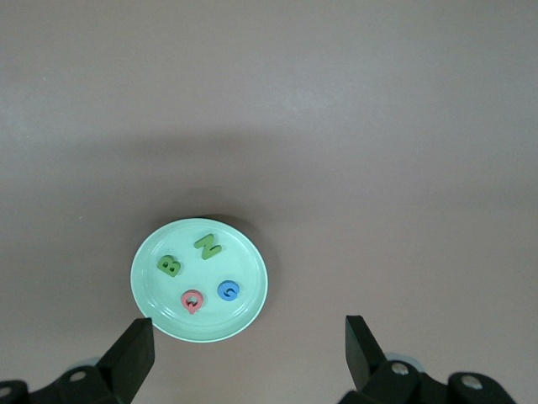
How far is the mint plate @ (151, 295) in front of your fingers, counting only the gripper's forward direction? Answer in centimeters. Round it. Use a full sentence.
Depth-wise, along the approach, the mint plate @ (151, 295) lies in front of the fingers by 31 centimeters.
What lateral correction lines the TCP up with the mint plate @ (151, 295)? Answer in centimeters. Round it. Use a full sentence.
The horizontal offset in the image from the tool tip to the mint plate @ (151, 295) is 17 centimeters to the left.
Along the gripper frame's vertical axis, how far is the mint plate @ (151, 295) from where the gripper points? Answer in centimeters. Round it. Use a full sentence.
For the arm to point straight at the mint plate @ (151, 295), its up/down shift in the gripper's frame is 11 centimeters down.
